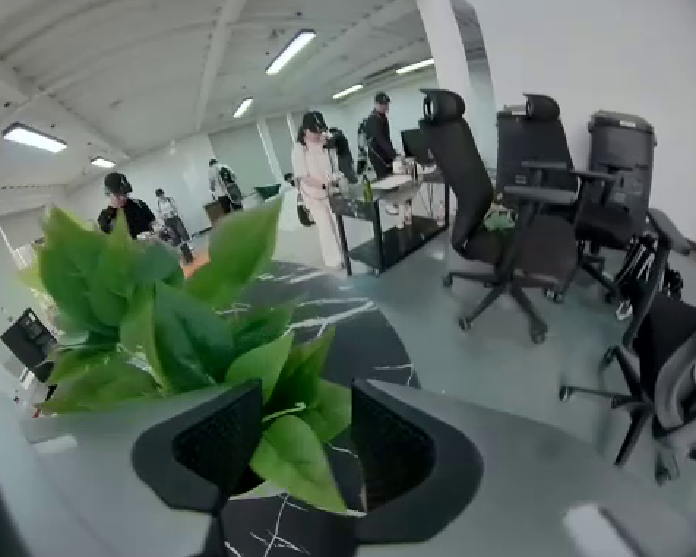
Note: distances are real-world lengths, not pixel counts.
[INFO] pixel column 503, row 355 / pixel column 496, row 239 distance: 0.6 meters
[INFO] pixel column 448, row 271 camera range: 1.6 meters
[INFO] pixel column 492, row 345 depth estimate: 1.0 meters
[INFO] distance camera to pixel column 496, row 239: 0.9 meters
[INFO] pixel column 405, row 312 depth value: 1.3 meters
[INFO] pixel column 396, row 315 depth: 1.3 meters
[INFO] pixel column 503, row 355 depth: 1.0 meters
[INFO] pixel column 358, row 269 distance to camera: 1.8 meters
